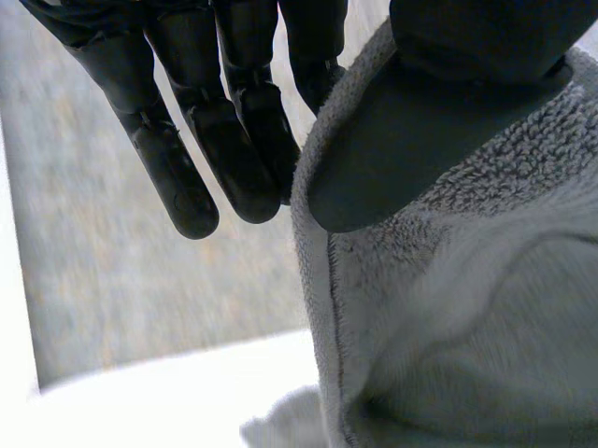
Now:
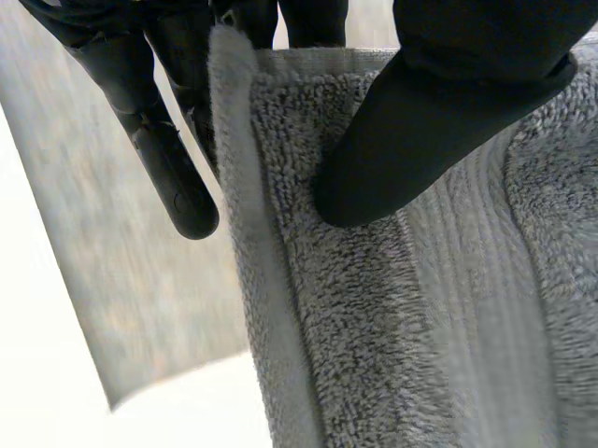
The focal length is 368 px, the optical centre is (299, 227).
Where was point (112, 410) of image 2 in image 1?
[42, 392]
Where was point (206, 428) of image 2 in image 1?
[139, 413]
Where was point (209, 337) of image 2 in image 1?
[172, 321]
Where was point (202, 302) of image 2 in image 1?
[170, 279]
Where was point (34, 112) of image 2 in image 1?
[20, 42]
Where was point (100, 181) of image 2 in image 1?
[79, 127]
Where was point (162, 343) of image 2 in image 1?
[116, 319]
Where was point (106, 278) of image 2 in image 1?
[66, 235]
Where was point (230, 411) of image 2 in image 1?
[174, 397]
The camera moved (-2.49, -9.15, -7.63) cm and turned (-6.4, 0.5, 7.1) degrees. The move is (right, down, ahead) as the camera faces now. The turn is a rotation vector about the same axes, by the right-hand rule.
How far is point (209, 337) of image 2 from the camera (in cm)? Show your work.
Same point in image 1: (172, 321)
Lens distortion: small
With the camera's turn undone = (172, 321) rotated by (6.4, -0.5, -7.1) degrees = (181, 293)
Disparity in y = 293 - 337 = -44 px
Pixels from centre = 293 - 227 = 66 px
Depth = (focal length * move down - pixels from centre * move ahead) / disparity = (368 * (-9.15) - 66 * (-7.63)) / (-44) = (-3367.2 - (-503.58)) / (-44) = -2863.62 / (-44) = 65.1 cm
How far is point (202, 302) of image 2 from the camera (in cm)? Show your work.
Same point in image 1: (170, 279)
Lens distortion: small
With the camera's turn undone = (170, 279) rotated by (6.4, -0.5, -7.1) degrees = (173, 253)
Disparity in y = 253 - 302 = -49 px
Pixels from centre = 253 - 227 = 26 px
Depth = (focal length * move down - pixels from centre * move ahead) / disparity = (368 * (-9.15) - 26 * (-7.63)) / (-49) = (-3367.2 - (-198.38)) / (-49) = -3168.82 / (-49) = 64.7 cm
